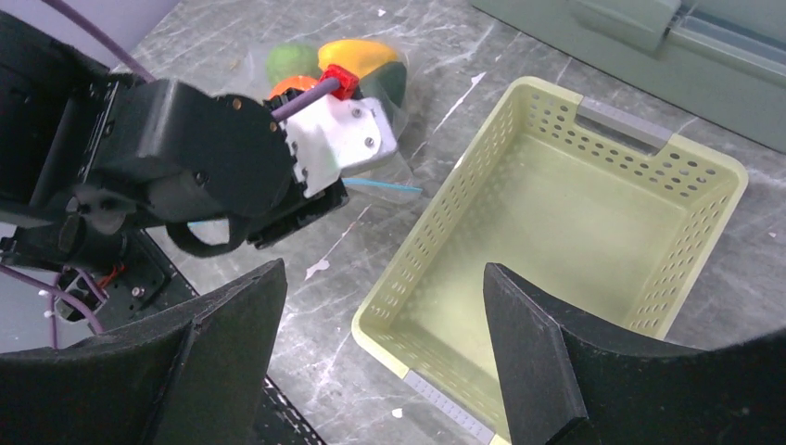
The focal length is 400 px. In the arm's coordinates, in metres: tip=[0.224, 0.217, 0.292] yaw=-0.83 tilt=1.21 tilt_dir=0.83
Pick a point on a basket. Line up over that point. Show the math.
Basket: pixel (588, 199)
Where the gripper would land: (460, 327)
Error right in the image ≈ 0.138 m
Error up in the image ≈ 0.126 m
Image right, in the arm's axes = (cos(yaw), sin(yaw)) = (cos(-0.83), sin(-0.83)) = (0.675, -0.738)
Image up, in the arm's axes = (-sin(yaw), cos(yaw)) = (0.738, 0.675)
Move = error right × image right + error up × image up = 0.138 × (0.675, -0.738) + 0.126 × (0.738, 0.675) = (0.186, -0.017) m
Target = tip + move = (0.224, 0.217) + (0.186, -0.017) = (0.410, 0.200) m
Length of the move = √(0.186² + (-0.017)²) = 0.187 m
Already lined up (within 0.02 m)? 0.187 ≥ 0.02, so no
